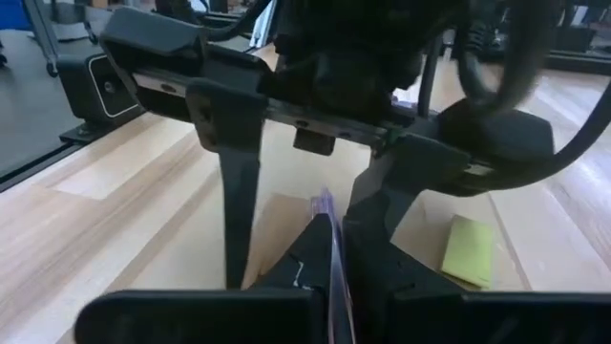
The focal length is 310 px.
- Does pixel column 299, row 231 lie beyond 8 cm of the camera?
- yes
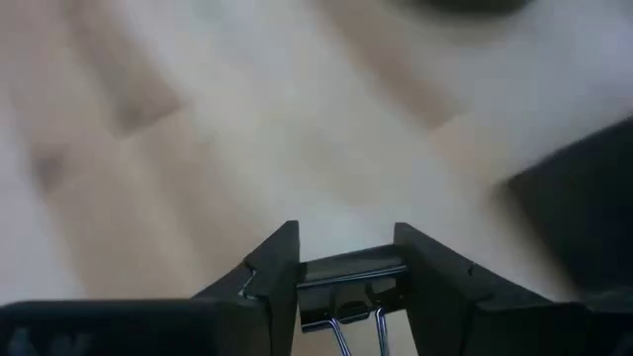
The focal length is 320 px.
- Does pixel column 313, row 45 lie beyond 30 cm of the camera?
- no
